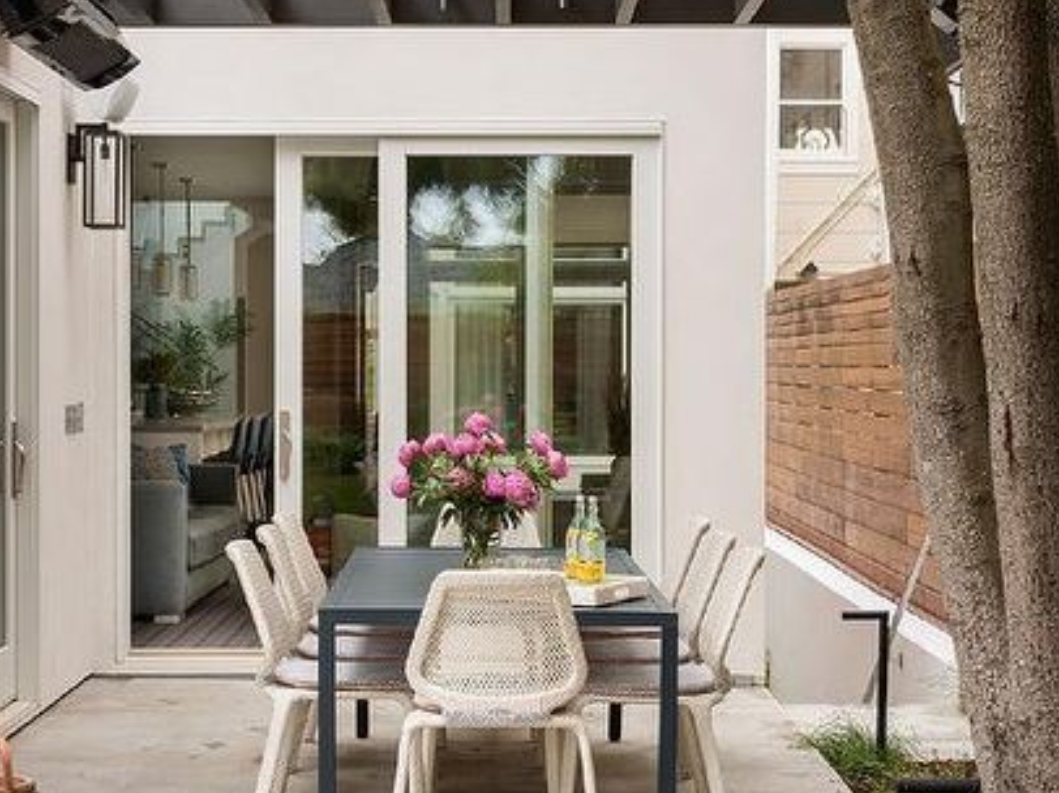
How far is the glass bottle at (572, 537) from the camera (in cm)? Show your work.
Opposite edges: (579, 494), (567, 580)
Physical size ≈ 25.4 cm
Size in pixels = √((579 − 567)² + (580 − 494)²) = 87 px
Focal length ≈ 2130 px
Distance from the camera = focal length × physical size / size in pixels = 2130 × 25.4 / 87 = 621.9 cm
